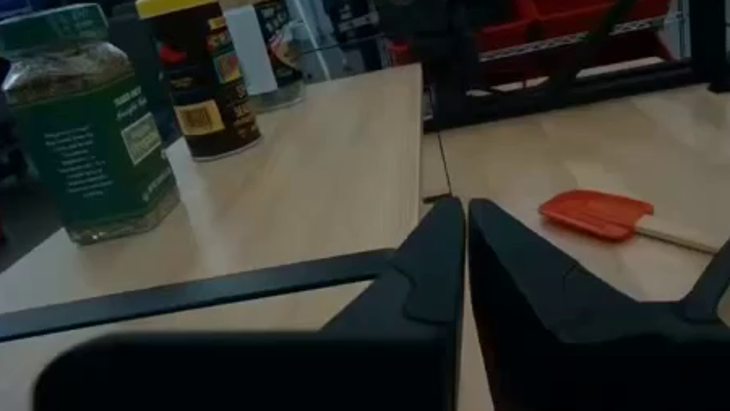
Taking max over x of the image's centre point and the green lid, which would be picked, the object or the centre?

The centre

To get the green lid centred in the shot as soon as possible, should the camera turn right or left?

Left

Judged from the camera's view, is the sentence 'the jar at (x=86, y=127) is not on the gripper's right' true or false?

True

